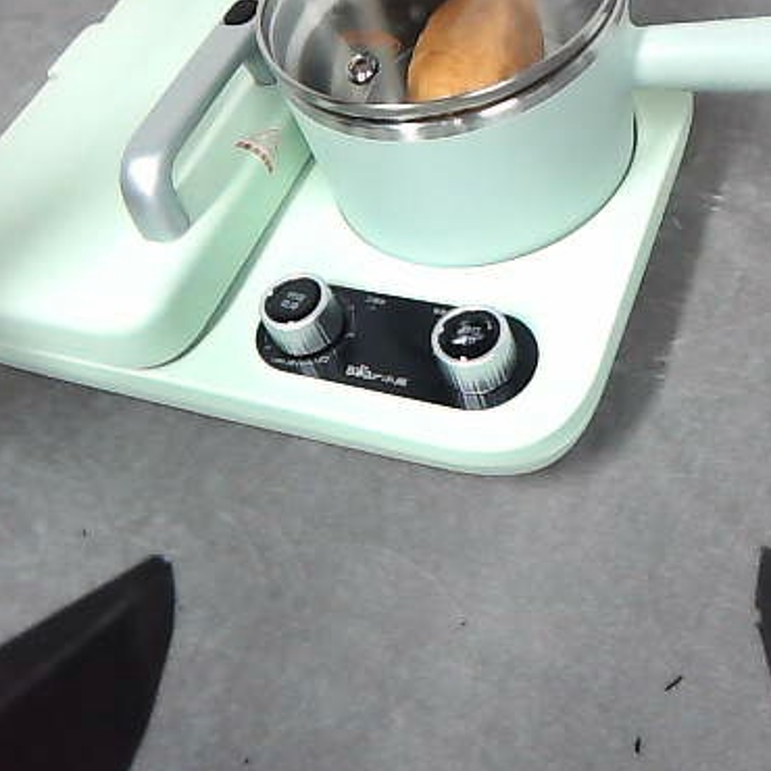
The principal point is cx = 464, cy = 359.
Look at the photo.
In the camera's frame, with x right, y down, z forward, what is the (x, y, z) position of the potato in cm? (0.7, -13.4, 39.2)
